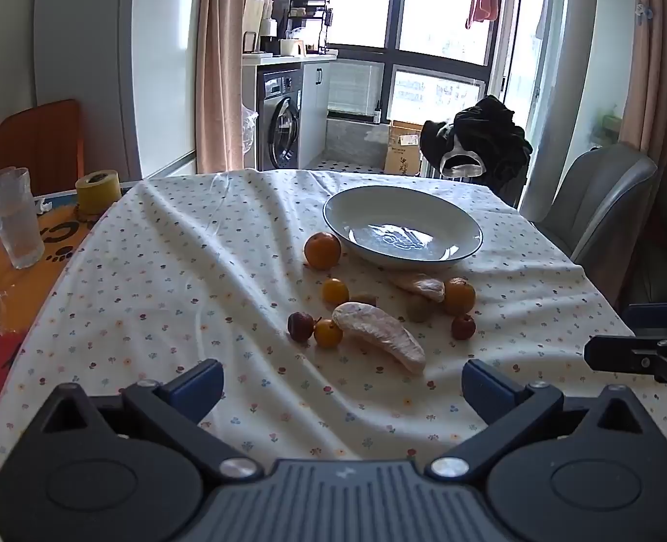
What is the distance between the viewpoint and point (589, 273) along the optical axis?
3.160 ft

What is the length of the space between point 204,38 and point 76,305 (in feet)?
3.753

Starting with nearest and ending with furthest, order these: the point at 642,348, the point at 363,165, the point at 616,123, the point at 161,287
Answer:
the point at 642,348 < the point at 161,287 < the point at 616,123 < the point at 363,165

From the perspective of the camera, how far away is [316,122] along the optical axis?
257.9cm

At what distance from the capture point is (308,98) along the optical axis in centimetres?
229.0

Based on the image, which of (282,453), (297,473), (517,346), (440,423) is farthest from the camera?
(517,346)

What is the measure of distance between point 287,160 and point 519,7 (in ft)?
6.004

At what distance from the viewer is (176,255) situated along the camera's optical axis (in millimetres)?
411

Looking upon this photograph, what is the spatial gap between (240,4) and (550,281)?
4.568 ft

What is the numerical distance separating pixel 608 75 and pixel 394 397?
1.494 metres

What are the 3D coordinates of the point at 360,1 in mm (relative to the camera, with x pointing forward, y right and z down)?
(2333, 204, -2196)

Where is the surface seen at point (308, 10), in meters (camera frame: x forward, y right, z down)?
(2.343, -0.217, -2.088)

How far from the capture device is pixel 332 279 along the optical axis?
14.33 inches

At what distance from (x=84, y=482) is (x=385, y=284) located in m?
0.368

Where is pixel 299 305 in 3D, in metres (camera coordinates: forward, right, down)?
(0.359, -0.034, 0.034)

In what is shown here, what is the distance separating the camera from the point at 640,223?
3.267 feet

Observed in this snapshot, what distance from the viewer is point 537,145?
1279mm

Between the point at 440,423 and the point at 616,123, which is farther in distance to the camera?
the point at 616,123

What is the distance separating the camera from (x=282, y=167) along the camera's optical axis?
6.766ft

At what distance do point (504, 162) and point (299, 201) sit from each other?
3.281 feet

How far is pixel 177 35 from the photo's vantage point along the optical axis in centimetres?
92.5

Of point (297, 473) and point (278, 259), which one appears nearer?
point (297, 473)

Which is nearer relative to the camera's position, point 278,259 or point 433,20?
point 278,259
